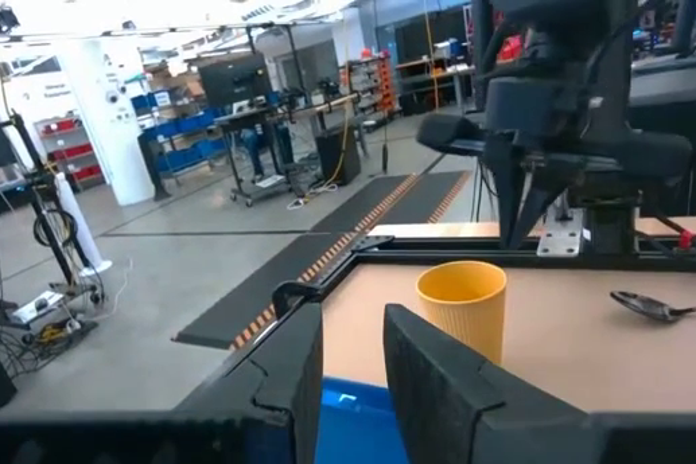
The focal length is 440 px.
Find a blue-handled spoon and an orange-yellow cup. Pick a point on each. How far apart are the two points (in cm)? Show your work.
Blue-handled spoon: pixel (652, 308), depth ≈ 45.5 cm
Orange-yellow cup: pixel (463, 284), depth ≈ 44.0 cm
Gap across the image ≈ 20.8 cm
Depth gap = 45.5 − 44.0 = 1.5 cm
Straight-line distance = √(gap across the image² + depth gap²) = √(20.8² + 1.5²) = 20.9 cm
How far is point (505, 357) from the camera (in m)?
0.460
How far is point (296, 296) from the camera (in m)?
0.681
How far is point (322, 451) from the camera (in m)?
0.400
